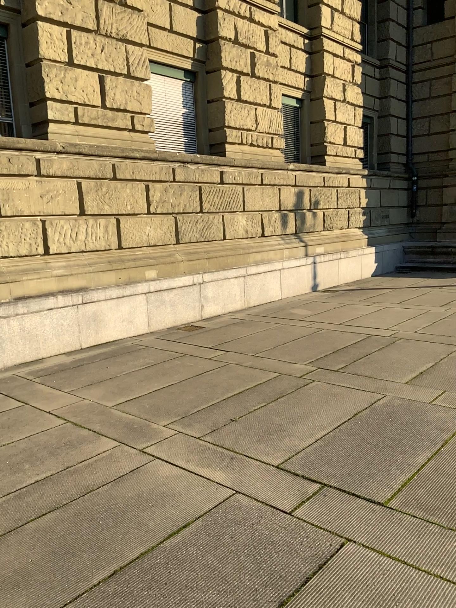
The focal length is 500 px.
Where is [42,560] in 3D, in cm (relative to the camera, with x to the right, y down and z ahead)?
(-91, 130, 249)

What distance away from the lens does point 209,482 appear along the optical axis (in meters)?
3.16

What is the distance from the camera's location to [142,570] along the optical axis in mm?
2379

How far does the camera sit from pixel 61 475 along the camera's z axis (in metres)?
3.34

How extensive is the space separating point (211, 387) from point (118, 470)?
174 cm

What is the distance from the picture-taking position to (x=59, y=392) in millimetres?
4938

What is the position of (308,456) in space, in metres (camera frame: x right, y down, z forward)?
(0.56, 1.08, 3.44)

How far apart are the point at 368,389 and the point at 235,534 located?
2444mm

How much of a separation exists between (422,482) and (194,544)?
1.33 metres

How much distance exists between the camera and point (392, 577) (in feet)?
7.17

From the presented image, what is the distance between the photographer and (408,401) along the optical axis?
14.1ft

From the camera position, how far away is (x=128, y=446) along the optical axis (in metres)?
3.74

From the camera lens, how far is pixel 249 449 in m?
3.60

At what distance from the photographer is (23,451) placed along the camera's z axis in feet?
12.1

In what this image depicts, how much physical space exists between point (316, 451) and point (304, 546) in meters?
1.06

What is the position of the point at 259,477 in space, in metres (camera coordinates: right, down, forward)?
(0.20, 1.14, 3.19)
